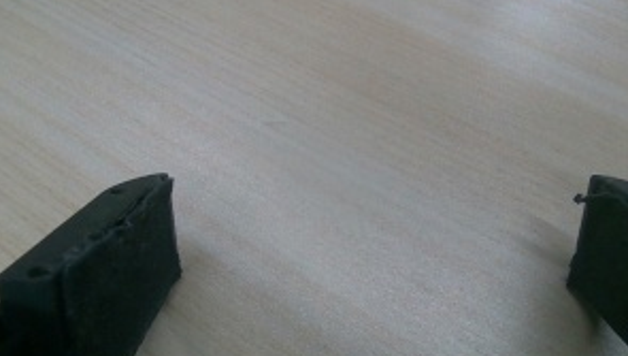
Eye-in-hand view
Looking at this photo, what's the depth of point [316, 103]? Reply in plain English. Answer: That's 121 mm.
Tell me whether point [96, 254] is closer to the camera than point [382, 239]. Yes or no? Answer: Yes.
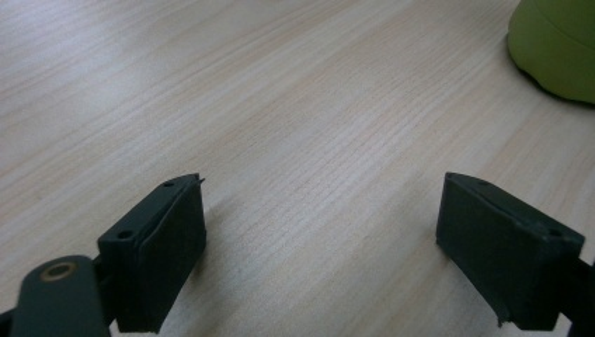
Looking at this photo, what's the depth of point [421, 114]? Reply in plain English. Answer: That's 132 mm.
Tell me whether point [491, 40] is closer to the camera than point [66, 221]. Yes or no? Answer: No.
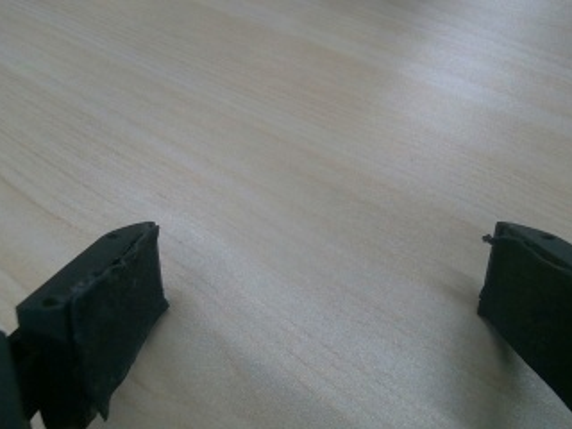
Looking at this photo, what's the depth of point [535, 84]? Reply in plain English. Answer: That's 151 mm.
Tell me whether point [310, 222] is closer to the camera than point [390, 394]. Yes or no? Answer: No.
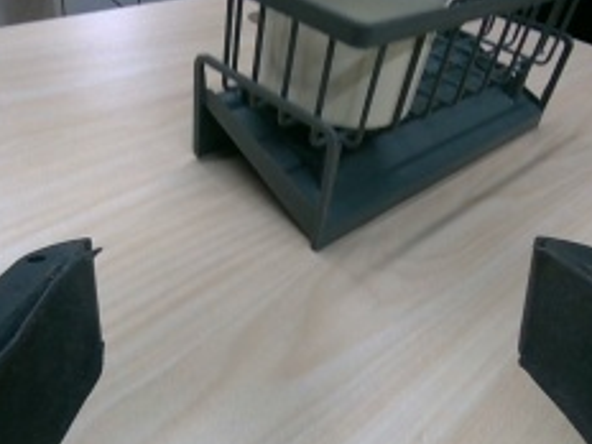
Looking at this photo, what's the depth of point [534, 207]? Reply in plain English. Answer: That's 313 mm.
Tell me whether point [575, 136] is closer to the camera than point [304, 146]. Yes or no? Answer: No.
